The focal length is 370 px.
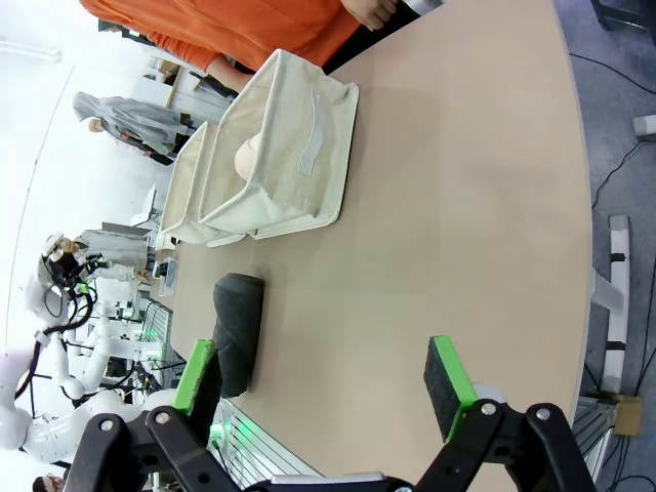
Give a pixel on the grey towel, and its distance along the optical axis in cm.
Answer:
(237, 328), 58.0 cm

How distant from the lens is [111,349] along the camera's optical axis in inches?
70.52

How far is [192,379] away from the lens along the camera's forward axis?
110mm

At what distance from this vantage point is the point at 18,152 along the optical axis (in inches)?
152.43

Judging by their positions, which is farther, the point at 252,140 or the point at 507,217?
the point at 252,140

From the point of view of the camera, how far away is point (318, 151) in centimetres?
47.2

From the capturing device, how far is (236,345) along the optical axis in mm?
577

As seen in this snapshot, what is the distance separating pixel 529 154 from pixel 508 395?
19.8 cm

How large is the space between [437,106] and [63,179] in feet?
18.644

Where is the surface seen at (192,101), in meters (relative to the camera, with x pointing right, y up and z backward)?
(-1.567, 1.740, -3.819)

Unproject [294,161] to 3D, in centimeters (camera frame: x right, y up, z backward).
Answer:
(-4.2, 11.4, -44.7)

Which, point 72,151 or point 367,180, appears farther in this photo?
point 72,151

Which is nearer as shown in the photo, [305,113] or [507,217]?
[507,217]

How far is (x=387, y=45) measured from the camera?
472 millimetres

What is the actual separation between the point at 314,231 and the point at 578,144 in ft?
1.207

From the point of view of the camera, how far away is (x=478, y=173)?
320mm

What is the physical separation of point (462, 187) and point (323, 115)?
244 mm

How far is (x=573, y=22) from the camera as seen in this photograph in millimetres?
964
